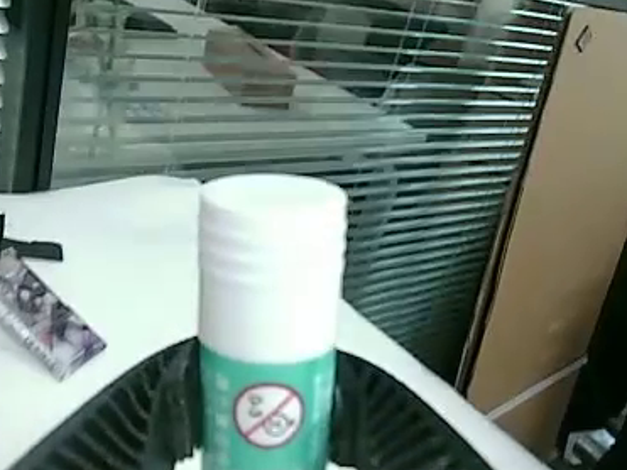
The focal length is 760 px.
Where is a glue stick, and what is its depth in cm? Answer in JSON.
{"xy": [274, 229], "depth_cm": 11.5}
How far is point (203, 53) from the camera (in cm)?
74.7
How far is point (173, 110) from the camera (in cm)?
75.7
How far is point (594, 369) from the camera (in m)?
1.398
